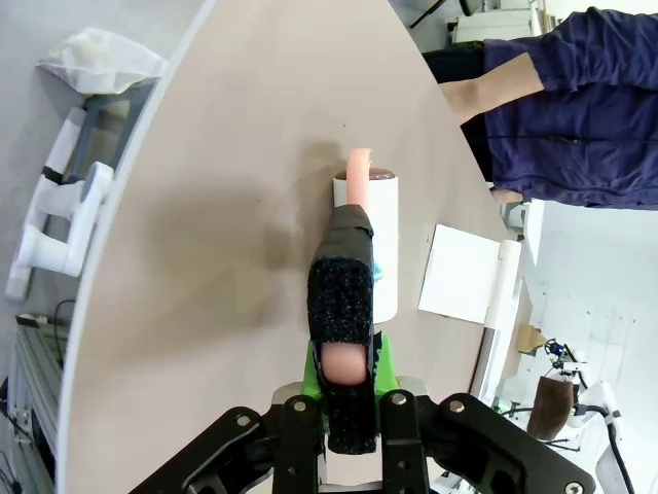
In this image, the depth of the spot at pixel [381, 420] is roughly 10.1 cm.
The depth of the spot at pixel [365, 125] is 27.8 cm.
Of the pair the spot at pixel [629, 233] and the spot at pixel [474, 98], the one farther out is the spot at pixel [629, 233].
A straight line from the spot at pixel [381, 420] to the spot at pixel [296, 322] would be 15.1 cm long.
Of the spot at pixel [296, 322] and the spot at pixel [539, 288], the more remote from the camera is the spot at pixel [539, 288].
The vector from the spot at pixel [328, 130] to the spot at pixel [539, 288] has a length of 383.5 cm.
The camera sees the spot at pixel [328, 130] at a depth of 24.3 cm.
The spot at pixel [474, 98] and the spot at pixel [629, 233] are 352.0 cm apart.
